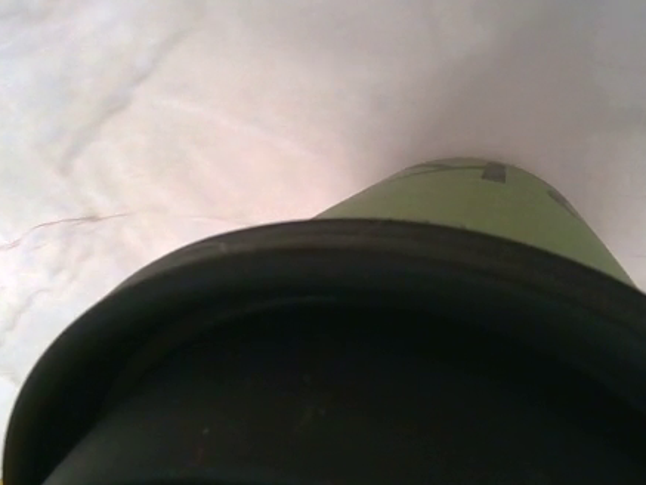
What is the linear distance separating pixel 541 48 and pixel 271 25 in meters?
0.068

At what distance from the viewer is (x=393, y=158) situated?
0.155m

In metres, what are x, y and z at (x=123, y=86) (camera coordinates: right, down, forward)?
(-0.057, -0.045, 0.172)

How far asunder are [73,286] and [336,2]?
0.132 meters

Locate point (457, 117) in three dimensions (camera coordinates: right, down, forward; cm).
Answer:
(3.4, -3.1, 14.6)

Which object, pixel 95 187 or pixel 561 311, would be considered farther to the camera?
pixel 95 187

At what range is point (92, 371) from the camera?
0.222 ft

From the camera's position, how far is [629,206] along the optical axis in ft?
0.461

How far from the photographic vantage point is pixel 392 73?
0.147m

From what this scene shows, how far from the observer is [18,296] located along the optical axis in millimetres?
217

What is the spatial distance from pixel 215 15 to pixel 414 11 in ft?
0.173

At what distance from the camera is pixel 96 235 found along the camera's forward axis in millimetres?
196

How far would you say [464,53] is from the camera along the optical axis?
0.140 meters

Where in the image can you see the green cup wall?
(488, 200)

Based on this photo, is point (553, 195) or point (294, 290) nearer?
point (294, 290)

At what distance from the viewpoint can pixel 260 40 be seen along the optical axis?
0.155 meters

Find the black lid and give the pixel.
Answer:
[414, 429]

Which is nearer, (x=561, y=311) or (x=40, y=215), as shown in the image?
(x=561, y=311)

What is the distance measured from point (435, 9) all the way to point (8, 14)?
12.3 centimetres
